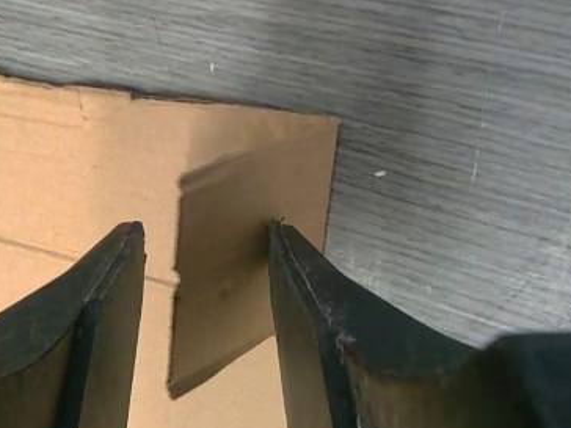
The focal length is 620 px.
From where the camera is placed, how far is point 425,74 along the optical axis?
153 mm

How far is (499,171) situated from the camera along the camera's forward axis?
0.513 feet

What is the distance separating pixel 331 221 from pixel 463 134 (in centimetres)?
4.1

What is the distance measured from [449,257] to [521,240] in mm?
18

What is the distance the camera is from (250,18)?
0.16 metres

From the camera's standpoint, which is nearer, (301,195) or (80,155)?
(301,195)

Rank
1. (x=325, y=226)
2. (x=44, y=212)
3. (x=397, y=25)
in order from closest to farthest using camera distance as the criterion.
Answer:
(x=397, y=25), (x=325, y=226), (x=44, y=212)

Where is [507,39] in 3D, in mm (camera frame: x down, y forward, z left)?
(-40, 145, -51)

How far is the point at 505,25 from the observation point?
144mm

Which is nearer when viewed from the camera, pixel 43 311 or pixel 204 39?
pixel 43 311

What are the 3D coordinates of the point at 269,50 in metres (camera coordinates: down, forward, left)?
(-0.043, 0.160, 0.004)

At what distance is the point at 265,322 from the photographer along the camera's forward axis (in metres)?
0.16

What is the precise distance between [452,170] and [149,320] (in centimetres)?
10.6

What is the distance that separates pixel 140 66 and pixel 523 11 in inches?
3.91

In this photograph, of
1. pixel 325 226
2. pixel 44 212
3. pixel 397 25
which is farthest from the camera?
pixel 44 212

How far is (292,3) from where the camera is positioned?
154 mm

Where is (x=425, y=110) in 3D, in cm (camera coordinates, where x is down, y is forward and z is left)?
(-2.6, 15.6, -3.4)

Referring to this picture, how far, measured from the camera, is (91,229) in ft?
0.64

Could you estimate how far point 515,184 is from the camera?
0.16 metres

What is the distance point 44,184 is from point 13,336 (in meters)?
0.13

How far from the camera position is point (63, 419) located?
7.3 cm

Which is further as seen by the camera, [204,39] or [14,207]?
[14,207]

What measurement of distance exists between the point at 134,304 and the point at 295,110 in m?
0.07
